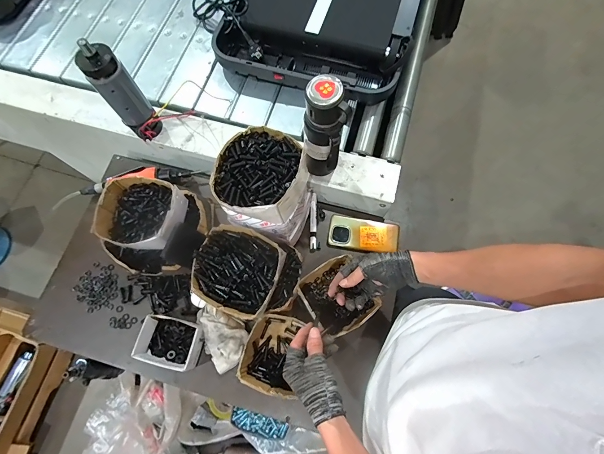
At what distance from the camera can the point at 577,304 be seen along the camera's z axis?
278 millimetres

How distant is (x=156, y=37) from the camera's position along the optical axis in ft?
2.77

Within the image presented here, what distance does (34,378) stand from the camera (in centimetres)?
114.0

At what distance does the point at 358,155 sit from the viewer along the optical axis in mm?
721

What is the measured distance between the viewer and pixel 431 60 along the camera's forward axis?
1702mm

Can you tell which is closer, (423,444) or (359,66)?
(423,444)

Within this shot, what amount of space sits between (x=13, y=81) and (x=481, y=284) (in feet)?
4.05

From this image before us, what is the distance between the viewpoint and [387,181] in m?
0.70

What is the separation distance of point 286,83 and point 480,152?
1184mm

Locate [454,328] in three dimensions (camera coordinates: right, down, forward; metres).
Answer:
(0.202, 0.134, 0.392)

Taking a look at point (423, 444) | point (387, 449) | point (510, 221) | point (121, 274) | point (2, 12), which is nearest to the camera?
point (423, 444)

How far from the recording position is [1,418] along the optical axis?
3.391 ft

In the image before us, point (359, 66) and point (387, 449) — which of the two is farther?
point (359, 66)

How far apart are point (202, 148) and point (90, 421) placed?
45.78 inches

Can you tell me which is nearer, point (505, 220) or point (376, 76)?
point (376, 76)

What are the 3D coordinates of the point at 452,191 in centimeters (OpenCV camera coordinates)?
(75.0, -17.5, 147.5)

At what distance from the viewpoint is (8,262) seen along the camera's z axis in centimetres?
139.2

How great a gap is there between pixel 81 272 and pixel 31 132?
655 mm

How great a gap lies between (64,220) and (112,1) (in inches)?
40.84

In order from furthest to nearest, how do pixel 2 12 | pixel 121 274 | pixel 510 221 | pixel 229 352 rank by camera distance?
pixel 510 221, pixel 2 12, pixel 121 274, pixel 229 352

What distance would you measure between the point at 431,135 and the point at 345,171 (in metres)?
1.15

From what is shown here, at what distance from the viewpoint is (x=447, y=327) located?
0.41 meters

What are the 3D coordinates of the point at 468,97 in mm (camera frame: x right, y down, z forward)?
(963, -750, 1716)
